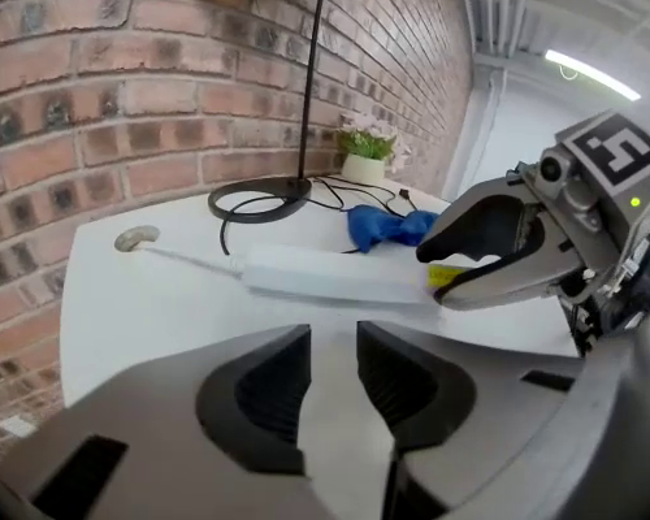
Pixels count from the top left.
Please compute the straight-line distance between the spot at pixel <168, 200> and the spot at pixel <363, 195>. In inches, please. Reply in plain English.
The spot at pixel <168, 200> and the spot at pixel <363, 195> sit about 15.7 in from each other.

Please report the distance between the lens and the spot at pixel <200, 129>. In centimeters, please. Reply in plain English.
The camera is separated from the spot at pixel <200, 129> by 24.1 cm.

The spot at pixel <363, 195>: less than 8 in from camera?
Nope.

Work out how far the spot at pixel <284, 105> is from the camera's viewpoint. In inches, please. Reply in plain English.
The depth of the spot at pixel <284, 105> is 12.6 in.

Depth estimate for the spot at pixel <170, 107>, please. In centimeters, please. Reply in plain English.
The spot at pixel <170, 107> is at a depth of 18.8 cm.

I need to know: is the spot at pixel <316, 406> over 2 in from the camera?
Yep.

